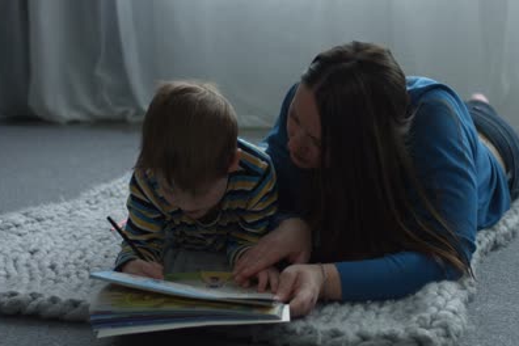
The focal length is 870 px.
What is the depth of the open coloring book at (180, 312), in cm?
94.4
